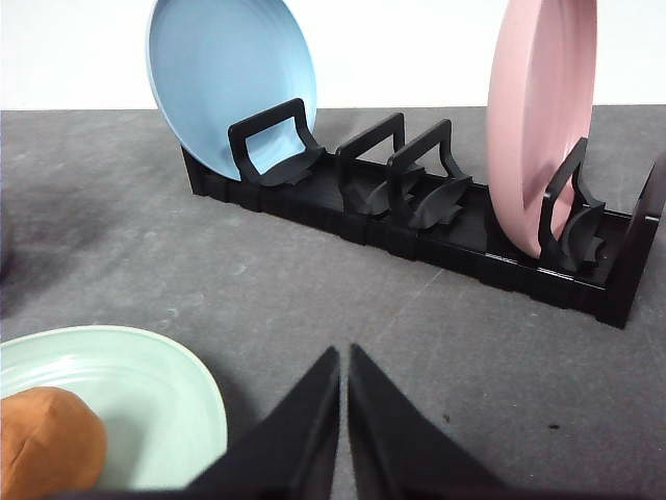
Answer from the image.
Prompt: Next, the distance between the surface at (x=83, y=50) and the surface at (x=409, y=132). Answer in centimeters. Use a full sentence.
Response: The straight-line distance between the surface at (x=83, y=50) and the surface at (x=409, y=132) is 52.7 cm.

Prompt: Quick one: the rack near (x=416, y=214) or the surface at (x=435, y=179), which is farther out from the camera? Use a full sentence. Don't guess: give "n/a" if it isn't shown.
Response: Out of the surface at (x=435, y=179) and the rack near (x=416, y=214), the one further from the camera is the surface at (x=435, y=179).

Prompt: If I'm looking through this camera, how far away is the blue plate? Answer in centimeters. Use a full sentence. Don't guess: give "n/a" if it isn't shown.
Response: By my estimate, the blue plate is 46.3 cm from the camera.

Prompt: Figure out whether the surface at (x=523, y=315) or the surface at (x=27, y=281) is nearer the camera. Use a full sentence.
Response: In the depth comparison of the surface at (x=27, y=281) and the surface at (x=523, y=315), the closer one is the surface at (x=523, y=315).

